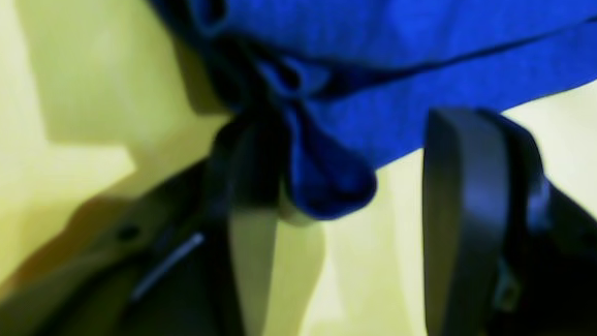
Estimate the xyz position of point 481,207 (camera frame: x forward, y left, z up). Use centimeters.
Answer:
(8.3, -2.8, -0.6)

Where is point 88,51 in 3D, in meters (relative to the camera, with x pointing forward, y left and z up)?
(0.120, 0.041, 0.023)

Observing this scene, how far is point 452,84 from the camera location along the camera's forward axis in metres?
0.160

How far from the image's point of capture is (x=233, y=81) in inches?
4.91

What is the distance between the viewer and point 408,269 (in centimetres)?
16.3

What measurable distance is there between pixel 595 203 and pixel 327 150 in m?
0.152

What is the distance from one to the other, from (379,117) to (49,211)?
0.253 ft

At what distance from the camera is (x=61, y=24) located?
0.117 m

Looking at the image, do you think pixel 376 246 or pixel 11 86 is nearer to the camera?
pixel 11 86

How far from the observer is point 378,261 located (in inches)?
6.17

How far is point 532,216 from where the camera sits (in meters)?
0.081

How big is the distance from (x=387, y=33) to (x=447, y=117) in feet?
0.124

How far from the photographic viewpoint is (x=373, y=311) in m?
0.154

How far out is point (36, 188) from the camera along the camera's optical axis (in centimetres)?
11.3

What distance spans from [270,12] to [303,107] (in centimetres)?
2.3

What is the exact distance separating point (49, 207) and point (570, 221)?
0.094 meters

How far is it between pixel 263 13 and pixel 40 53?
0.141 feet

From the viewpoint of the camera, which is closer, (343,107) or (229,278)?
(229,278)

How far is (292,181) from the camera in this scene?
0.128m

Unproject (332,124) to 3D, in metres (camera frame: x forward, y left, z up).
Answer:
(0.134, -0.009, 0.010)
